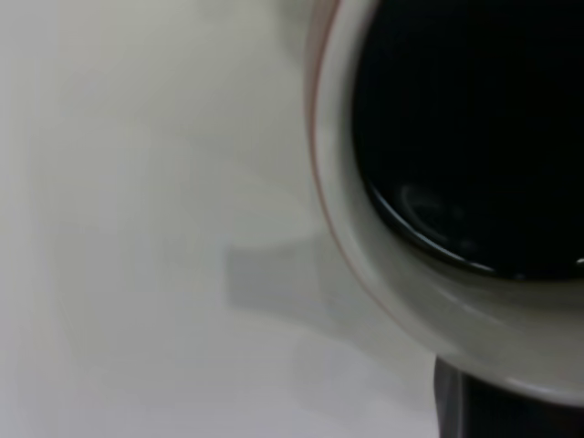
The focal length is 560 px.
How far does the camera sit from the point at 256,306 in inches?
8.03

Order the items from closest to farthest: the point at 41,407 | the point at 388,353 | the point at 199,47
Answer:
the point at 199,47 < the point at 388,353 < the point at 41,407

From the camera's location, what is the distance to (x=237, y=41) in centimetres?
17.1

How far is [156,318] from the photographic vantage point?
213 millimetres

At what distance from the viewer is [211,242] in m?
0.197

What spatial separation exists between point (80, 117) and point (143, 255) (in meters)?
0.052

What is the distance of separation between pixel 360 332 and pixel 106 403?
0.365 ft

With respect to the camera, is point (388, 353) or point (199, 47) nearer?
point (199, 47)

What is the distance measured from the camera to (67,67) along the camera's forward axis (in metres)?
0.183

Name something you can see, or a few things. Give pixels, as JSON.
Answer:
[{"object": "coffee", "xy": [474, 127]}]

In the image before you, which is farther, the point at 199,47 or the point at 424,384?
the point at 424,384

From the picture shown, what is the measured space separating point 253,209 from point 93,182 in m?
0.057

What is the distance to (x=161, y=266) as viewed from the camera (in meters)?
0.204

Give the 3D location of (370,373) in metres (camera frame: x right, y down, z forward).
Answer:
(0.026, 0.055, 0.207)

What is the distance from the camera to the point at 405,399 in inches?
8.21

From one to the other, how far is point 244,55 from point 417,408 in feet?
0.459

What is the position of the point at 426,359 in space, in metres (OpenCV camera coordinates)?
(0.046, 0.048, 0.202)

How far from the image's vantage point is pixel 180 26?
172mm
